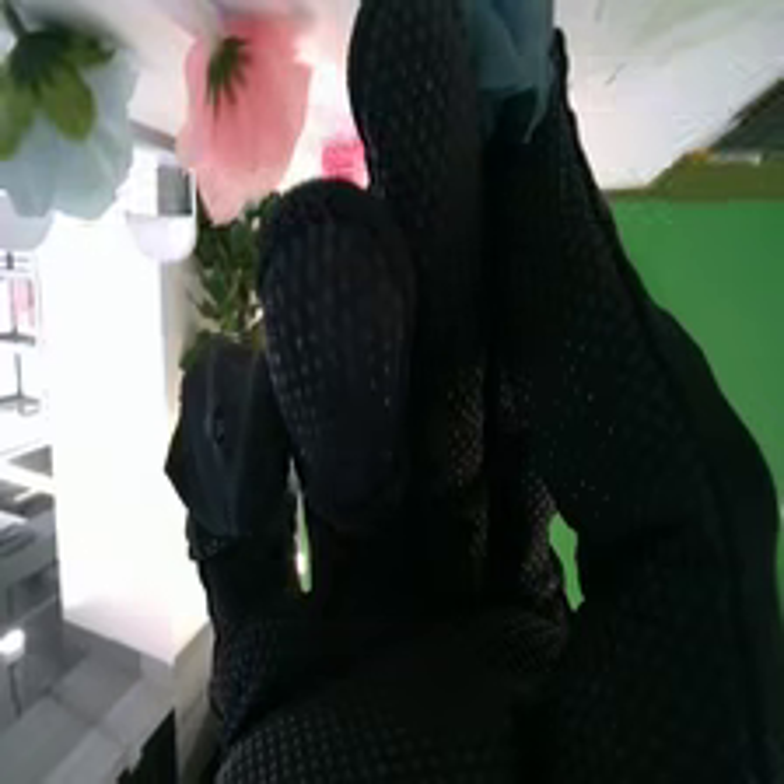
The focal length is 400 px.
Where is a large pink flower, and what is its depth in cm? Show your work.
Location: (250, 92)
Opposite edges: (189, 113), (301, 123)
Size in the image = sqrt((301 - 189)**2 + (123 - 113)**2) = 112 px
Real size ~ 3.7 cm
Distance = focal length * real size / size in the image = 400 * 3.7 / 112 = 13.2 cm
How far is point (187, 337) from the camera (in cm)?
274.3
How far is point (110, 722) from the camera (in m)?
2.644
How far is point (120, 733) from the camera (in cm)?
259.4
